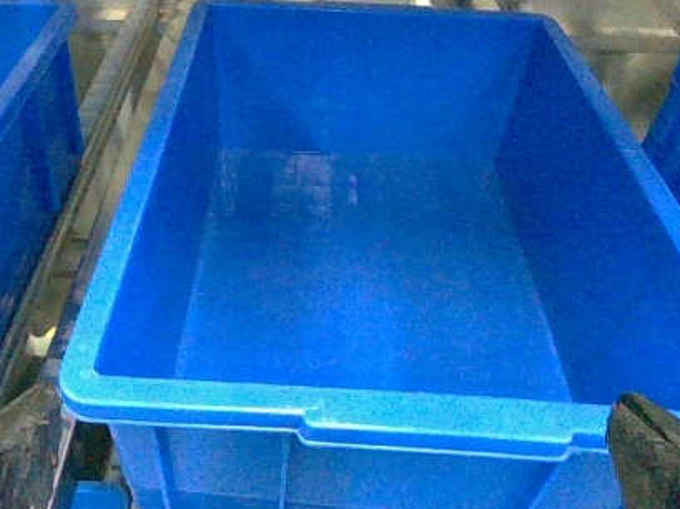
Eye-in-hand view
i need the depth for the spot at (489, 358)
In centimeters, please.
56.8
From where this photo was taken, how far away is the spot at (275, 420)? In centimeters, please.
30.4
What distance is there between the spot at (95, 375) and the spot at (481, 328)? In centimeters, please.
37.2
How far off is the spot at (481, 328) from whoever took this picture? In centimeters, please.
59.2
